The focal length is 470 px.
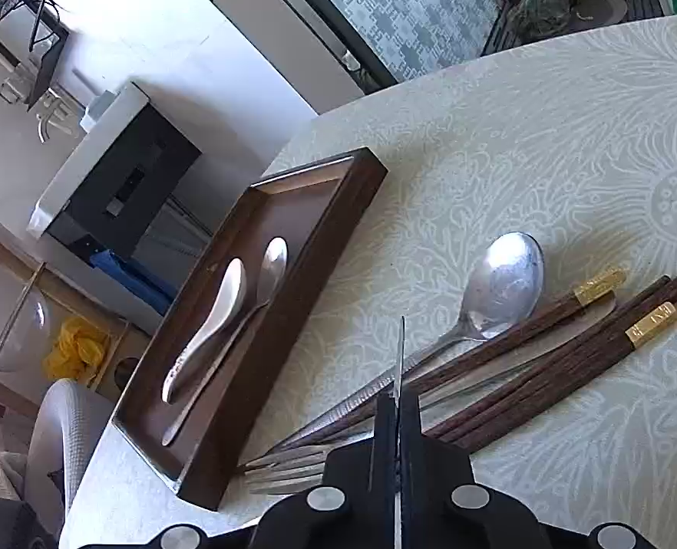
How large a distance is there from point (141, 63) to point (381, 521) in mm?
1057

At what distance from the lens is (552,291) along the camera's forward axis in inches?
7.91

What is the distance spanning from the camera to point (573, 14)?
140.1 centimetres

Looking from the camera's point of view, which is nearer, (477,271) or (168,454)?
(477,271)

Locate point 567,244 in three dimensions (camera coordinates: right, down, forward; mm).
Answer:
(111, -15, 210)

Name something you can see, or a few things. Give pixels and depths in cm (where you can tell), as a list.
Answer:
- dark wooden tray (313, 218)
- broad polished spoon (505, 283): 19.9 cm

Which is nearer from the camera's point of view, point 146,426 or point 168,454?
point 168,454

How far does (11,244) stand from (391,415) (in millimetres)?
1526

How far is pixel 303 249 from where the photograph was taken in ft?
1.06

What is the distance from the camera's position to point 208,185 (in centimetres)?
124.4

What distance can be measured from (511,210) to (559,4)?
5.281 ft

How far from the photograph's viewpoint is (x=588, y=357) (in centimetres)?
16.3

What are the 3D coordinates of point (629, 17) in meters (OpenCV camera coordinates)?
(0.950, -0.887, 1.192)

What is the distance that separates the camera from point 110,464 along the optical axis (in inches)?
16.13

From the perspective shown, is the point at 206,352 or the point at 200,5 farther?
the point at 200,5

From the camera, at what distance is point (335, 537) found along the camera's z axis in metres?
0.07

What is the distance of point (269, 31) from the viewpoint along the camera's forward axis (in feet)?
2.52

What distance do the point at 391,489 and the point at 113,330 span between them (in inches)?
54.57
